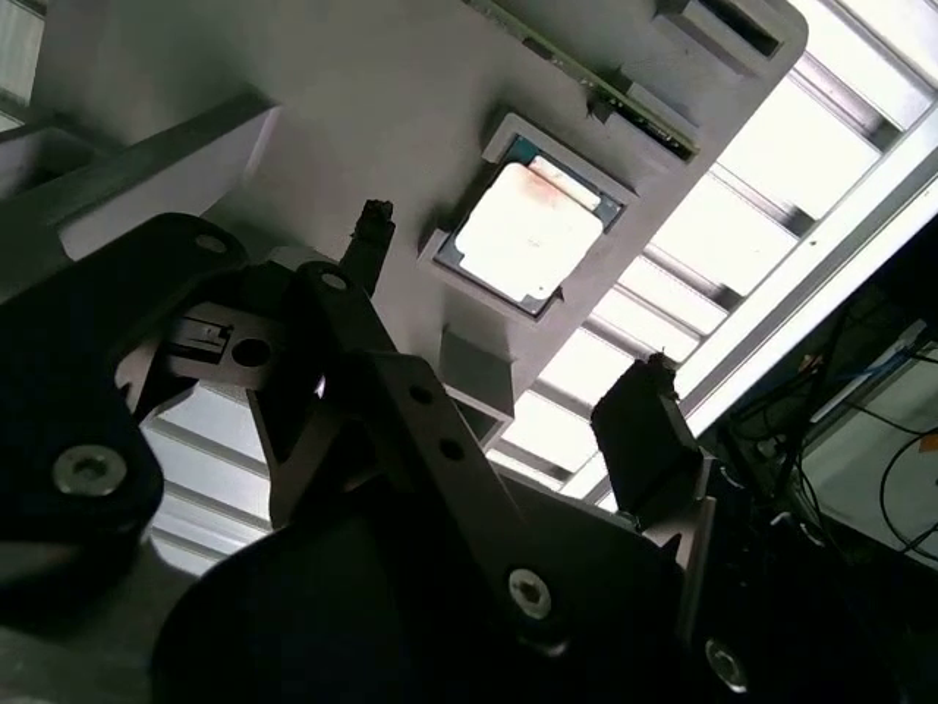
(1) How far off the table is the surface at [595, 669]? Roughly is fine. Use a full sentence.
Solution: The surface at [595, 669] is 18 centimetres above the table.
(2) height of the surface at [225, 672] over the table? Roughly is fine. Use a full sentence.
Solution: Relative to the table, the height of the surface at [225, 672] is 19 centimetres.
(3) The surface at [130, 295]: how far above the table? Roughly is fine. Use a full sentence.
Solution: The surface at [130, 295] is 14 centimetres above the table.
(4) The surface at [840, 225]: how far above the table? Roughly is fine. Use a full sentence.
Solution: Measured up from the table, the surface at [840, 225] is at 0 centimetres.
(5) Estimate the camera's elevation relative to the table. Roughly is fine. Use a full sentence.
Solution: The camera is 22 centimetres above the table.
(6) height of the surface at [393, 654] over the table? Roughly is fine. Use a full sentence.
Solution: The surface at [393, 654] is 18 centimetres above the table.
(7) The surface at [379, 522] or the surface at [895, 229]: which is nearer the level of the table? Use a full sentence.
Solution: The one that's lower is the surface at [895, 229].
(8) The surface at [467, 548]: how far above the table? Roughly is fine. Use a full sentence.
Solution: Measured up from the table, the surface at [467, 548] is at 17 centimetres.
